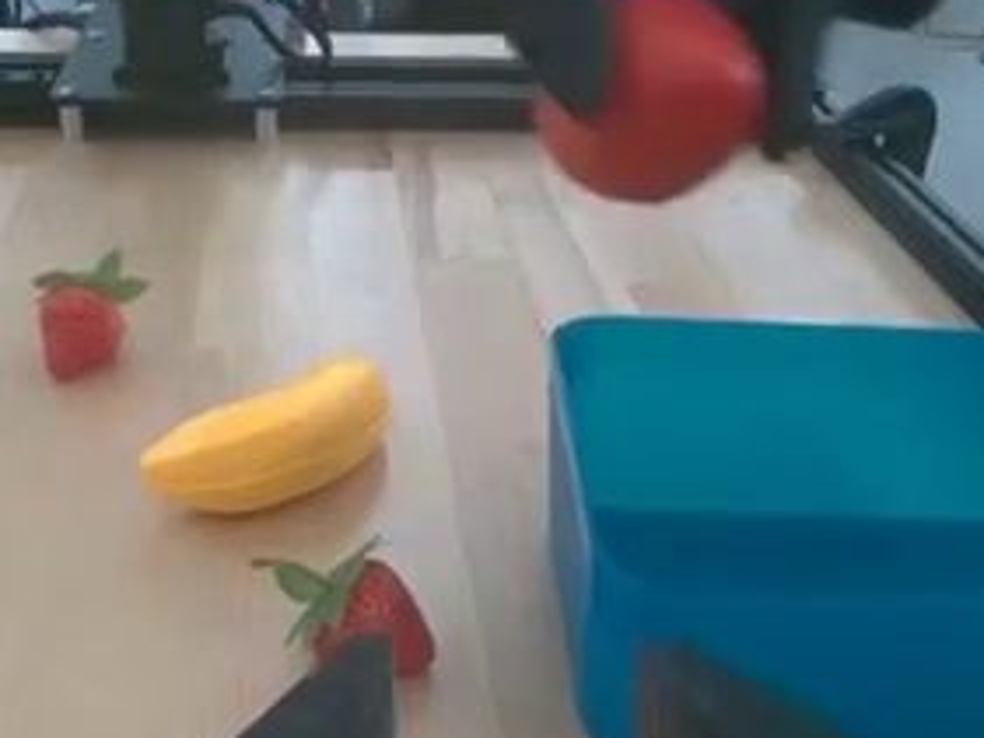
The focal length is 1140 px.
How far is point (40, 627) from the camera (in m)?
0.33
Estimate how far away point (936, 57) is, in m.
3.54
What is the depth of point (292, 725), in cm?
8.5
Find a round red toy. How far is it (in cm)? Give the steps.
Pixel: (677, 124)
Edge pixels: (595, 190), (723, 11)
Size in pixels = sqrt((723 - 595)**2 + (190 - 11)**2) = 220 px
True size ~ 4.3 cm
Depth = focal length * true size / size in pixels = 1140 * 4.3 / 220 = 22.3 cm
